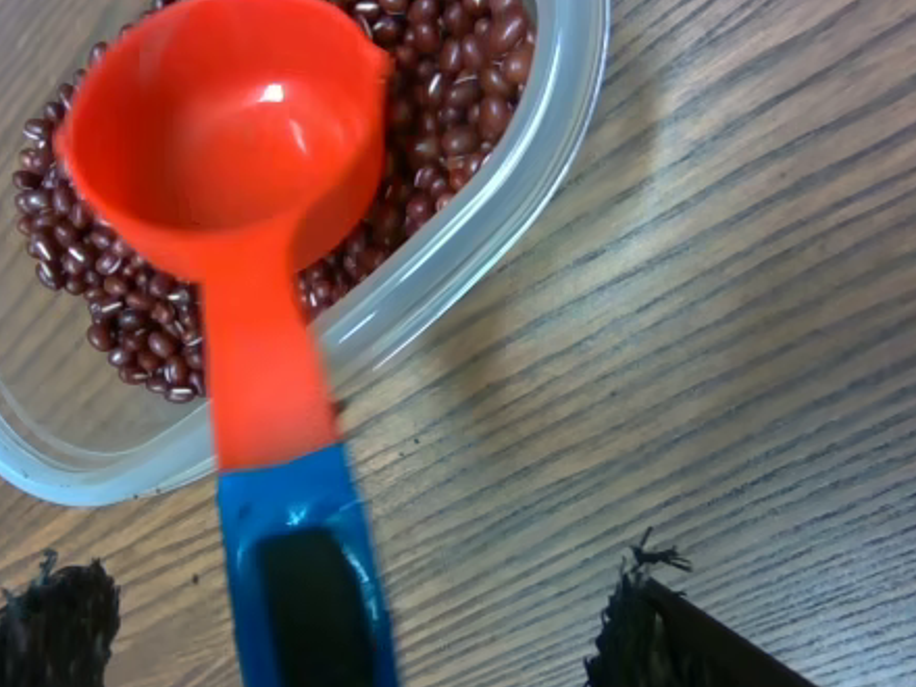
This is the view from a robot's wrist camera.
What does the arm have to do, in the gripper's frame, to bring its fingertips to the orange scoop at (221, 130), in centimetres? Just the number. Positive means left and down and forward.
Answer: [+3.4, -5.4, +9.2]
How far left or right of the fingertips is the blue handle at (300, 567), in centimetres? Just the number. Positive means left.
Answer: +1.1
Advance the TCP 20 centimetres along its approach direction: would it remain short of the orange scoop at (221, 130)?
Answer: No
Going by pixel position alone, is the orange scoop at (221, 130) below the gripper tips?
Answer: No
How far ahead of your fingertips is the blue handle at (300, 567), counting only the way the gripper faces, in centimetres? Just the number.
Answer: 1.2
